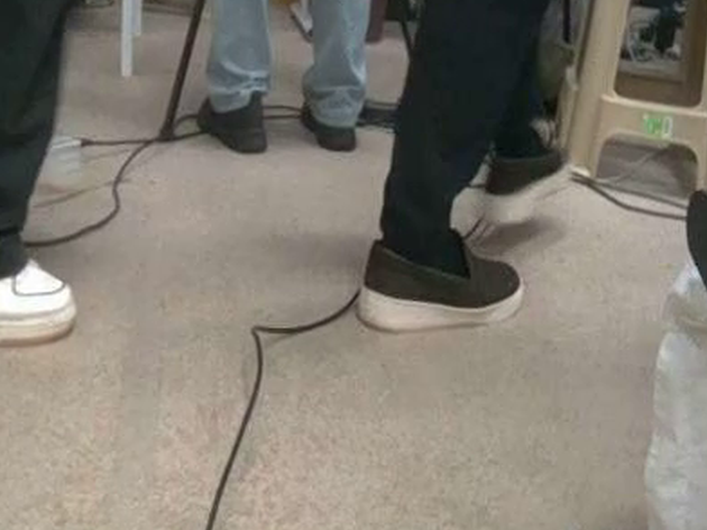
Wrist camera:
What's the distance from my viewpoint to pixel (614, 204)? Roughly 186.4 cm
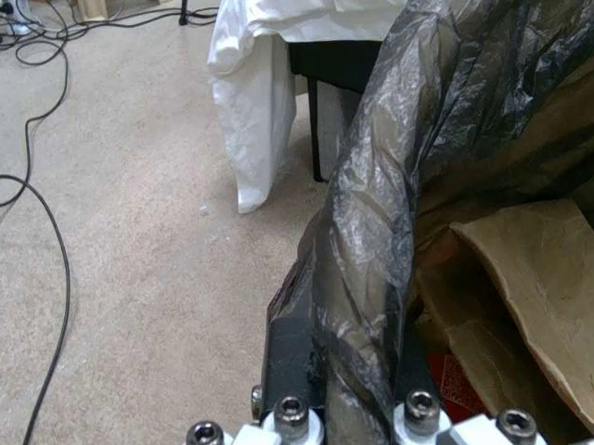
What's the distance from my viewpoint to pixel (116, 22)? Roughly 177.1 cm
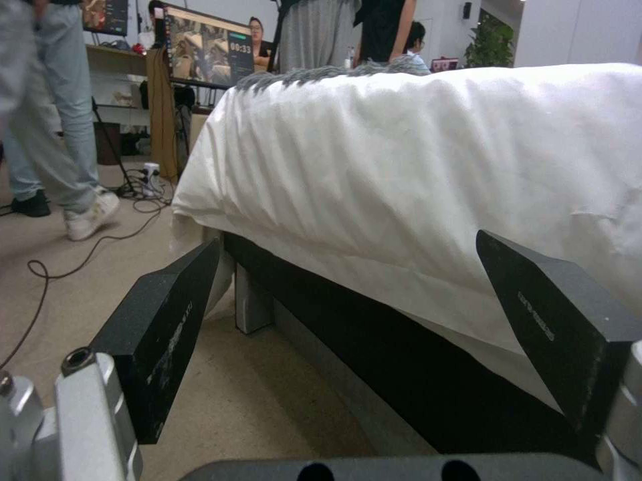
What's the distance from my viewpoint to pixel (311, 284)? Roughly 60.8 cm
